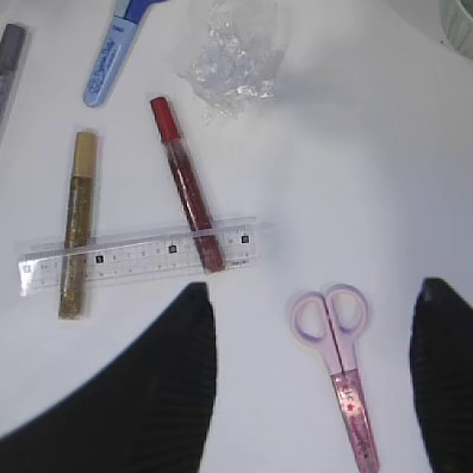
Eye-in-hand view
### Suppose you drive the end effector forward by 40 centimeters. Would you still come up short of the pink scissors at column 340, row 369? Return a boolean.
false

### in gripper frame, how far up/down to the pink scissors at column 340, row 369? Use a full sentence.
In the gripper's own frame, the vertical correction needed to align with the pink scissors at column 340, row 369 is 20.9 centimeters down.

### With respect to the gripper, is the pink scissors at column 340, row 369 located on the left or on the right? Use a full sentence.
To reach the pink scissors at column 340, row 369, the hand has to go right.

